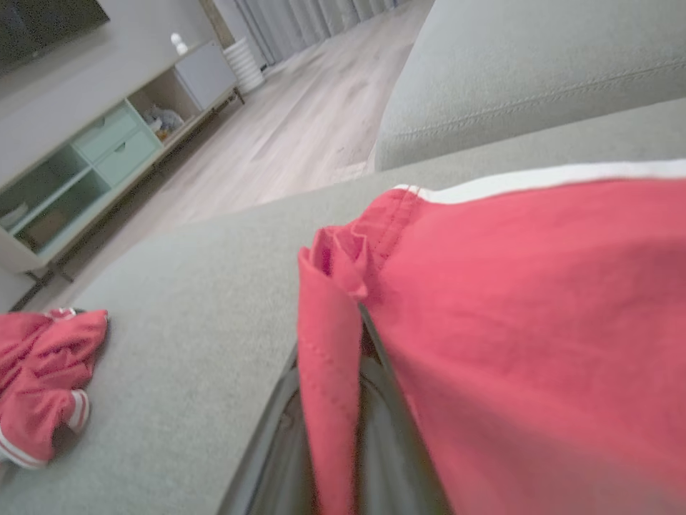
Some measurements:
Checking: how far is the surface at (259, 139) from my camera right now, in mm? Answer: 1994 mm.
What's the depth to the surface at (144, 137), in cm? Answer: 207.4 cm.
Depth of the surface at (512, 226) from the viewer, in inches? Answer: 6.9 in.
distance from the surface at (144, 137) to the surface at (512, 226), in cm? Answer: 236.9 cm.
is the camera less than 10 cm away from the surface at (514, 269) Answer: No.
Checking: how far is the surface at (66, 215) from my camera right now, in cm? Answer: 183.5 cm.
